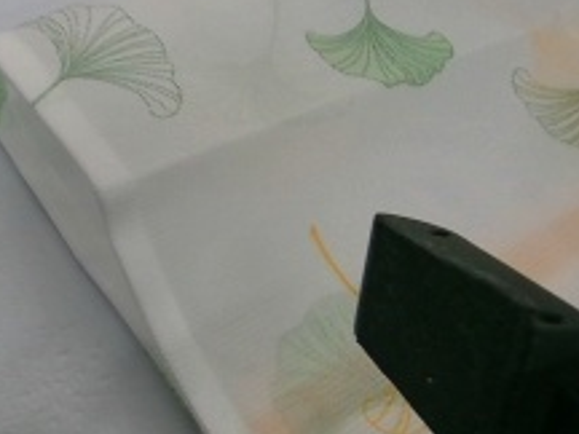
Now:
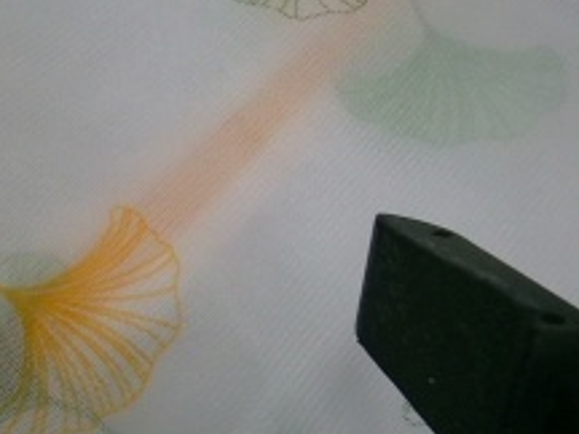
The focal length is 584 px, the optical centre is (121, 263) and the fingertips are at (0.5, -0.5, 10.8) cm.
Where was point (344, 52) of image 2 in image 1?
out of view
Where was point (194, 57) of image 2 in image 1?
[519, 172]
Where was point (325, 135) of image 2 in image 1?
out of view
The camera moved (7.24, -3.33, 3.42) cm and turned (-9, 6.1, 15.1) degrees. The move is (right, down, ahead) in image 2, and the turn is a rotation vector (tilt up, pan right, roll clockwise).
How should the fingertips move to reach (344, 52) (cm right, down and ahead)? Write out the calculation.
Same point in image 1: out of view, so can't triangulate
Depth by eye ≈ 15.6 cm
Right of the camera = (x - centre x) × depth / focal length = (344 - 121) × 15.6 / 584 = 6.0 cm
Down from the camera = (y - centre y) × depth / focal length = (52 - 263) × 15.6 / 584 = -5.6 cm
Offset = (right, down, depth) - fingertips = (6.0, -5.6, 15.6) - (0.5, -0.5, 10.8) = (5.5, -5.1, 4.8) cm
If I closed now, would that point be between the fingertips? no
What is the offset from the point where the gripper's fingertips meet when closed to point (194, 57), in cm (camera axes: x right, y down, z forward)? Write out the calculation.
Same point in image 1: (519, 172)
Lens distortion: small
Without the rotation = (519, 172) rotated by (9, -6.1, -15.1) degrees = (403, -9)
Parallax in x = 403 - 194 = 209 px
Pixels from centre = 403 - 121 = 282 px
Depth = (focal length × move right - pixels from centre × move ahead) / parallax = (584 × 7.24 - 282 × 3.42) / 209 = (4228.16 - 964.44) / 209 = 3263.72 / 209 = 15.6 cm
Right of the camera = (x - centre x) × depth / focal length = (194 - 121) × 15.6 / 584 = 1.9 cm
Down from the camera = (y - centre y) × depth / focal length = (57 - 263) × 15.6 / 584 = -5.5 cm
Offset = (right, down, depth) - fingertips = (1.9, -5.5, 15.6) - (0.5, -0.5, 10.8) = (1.4, -5.0, 4.8) cm
If I closed now, would that point be between the fingertips? no
